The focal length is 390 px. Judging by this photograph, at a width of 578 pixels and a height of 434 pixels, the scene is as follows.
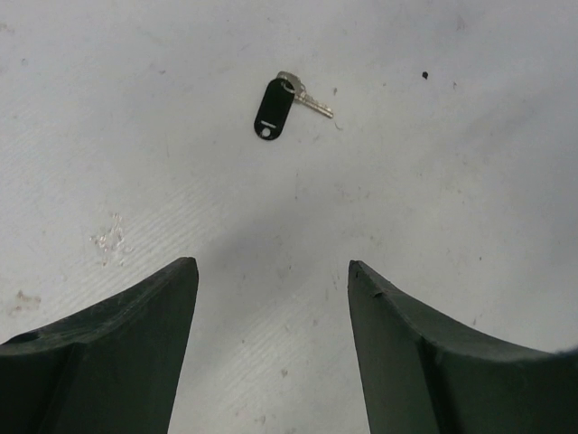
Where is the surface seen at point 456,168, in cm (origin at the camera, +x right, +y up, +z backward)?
(14.0, 4.0, -32.8)

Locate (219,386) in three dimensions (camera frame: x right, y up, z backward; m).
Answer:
(-0.050, -0.123, -0.280)

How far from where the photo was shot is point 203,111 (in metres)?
0.291

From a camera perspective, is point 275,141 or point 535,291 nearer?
point 275,141

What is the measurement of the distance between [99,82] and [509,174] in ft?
1.106

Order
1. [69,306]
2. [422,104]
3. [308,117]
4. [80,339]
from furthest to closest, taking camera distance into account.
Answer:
1. [422,104]
2. [308,117]
3. [69,306]
4. [80,339]

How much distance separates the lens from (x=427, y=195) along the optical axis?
322mm

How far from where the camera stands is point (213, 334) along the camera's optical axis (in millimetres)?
282

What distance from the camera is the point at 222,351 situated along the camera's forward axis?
282mm

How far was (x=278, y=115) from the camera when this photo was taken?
299 millimetres

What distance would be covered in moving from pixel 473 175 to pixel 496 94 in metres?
0.076

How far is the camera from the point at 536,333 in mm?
335

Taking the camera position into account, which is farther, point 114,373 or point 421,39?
point 421,39

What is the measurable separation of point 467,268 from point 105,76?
31.8cm

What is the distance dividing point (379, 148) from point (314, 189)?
0.064 m

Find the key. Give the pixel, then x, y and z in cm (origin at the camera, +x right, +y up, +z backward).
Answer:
(275, 108), at (-1.1, 8.3, -29.8)

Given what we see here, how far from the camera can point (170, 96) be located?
0.287 metres

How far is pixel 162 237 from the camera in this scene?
0.279 m
